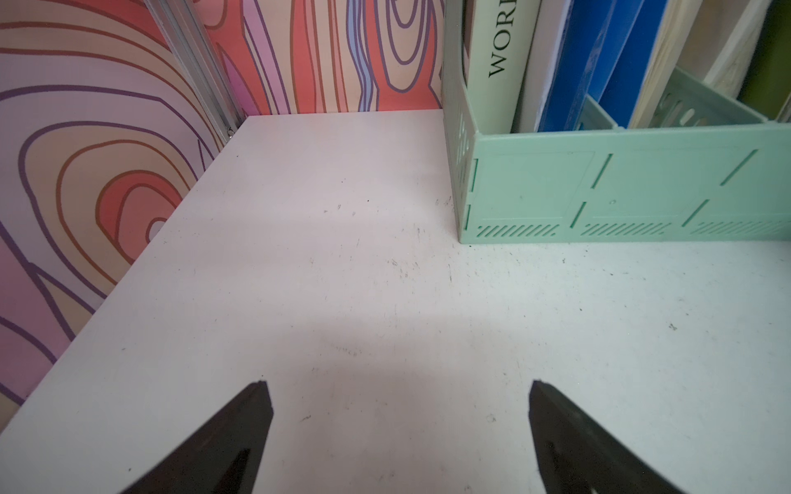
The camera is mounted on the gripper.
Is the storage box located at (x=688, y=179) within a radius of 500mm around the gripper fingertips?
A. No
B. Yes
B
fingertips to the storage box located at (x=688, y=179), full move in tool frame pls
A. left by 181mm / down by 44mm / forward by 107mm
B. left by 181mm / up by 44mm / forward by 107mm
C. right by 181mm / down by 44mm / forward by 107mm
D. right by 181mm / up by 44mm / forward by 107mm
D
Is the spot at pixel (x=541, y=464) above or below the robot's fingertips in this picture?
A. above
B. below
B
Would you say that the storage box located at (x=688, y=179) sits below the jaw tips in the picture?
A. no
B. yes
A
